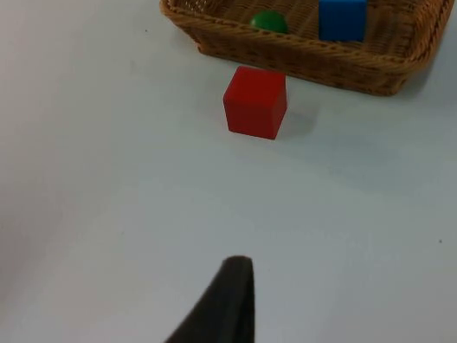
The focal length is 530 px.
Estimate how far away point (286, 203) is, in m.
0.472
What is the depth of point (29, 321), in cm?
41.2
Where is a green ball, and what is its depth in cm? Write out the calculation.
Location: (266, 20)
Edges: (254, 16), (286, 24)
Apparent span = sqrt((286 - 254)^2 + (24 - 16)^2) = 33 px
Physical span ≈ 3.5 cm
Distance = focal length * physical span / apparent span = 530 * 3.5 / 33 = 56.2 cm
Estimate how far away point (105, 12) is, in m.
0.674
